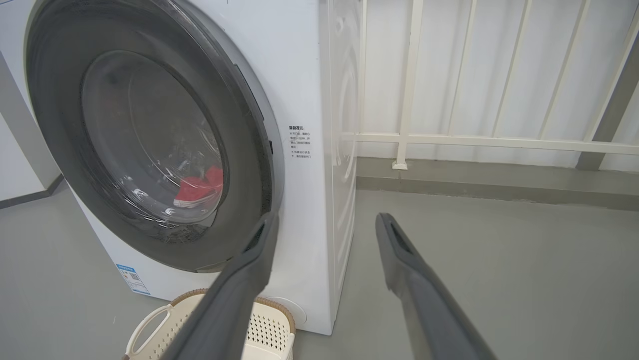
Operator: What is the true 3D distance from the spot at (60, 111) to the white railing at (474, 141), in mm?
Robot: That's roughly 1303 millimetres.
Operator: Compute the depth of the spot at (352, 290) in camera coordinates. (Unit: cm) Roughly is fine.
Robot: 66 centimetres.
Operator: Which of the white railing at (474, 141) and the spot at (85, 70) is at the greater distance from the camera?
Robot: I'd go with the white railing at (474, 141).
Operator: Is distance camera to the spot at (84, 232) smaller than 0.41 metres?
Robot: nope
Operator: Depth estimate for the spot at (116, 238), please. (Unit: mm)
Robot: The spot at (116, 238) sits about 564 millimetres away.
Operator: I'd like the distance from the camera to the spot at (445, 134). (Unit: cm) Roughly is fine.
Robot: It's about 110 centimetres away.
